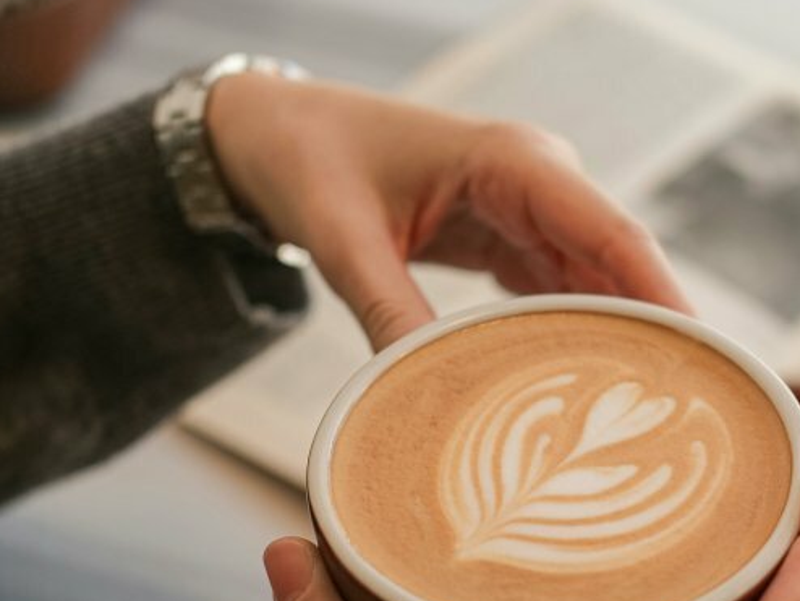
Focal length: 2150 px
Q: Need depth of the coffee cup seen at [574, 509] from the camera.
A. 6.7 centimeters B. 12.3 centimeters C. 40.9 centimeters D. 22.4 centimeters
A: C.
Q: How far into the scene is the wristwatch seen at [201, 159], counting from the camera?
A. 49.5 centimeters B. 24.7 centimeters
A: A.
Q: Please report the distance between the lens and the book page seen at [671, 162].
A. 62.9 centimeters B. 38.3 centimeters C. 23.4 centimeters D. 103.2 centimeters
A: A.
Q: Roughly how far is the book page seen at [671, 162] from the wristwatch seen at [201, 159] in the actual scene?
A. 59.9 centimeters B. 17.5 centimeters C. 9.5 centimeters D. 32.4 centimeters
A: B.
